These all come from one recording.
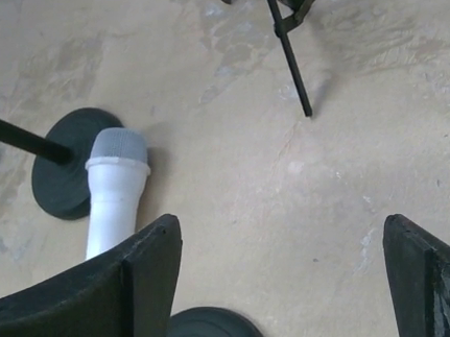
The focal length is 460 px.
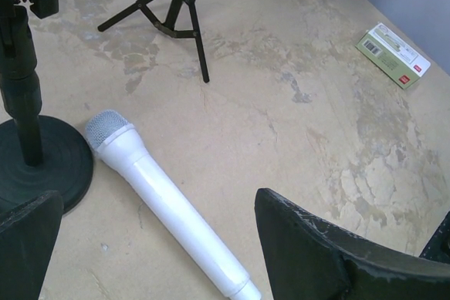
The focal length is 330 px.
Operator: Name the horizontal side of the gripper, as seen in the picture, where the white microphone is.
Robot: left
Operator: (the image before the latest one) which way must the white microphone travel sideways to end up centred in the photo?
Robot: right
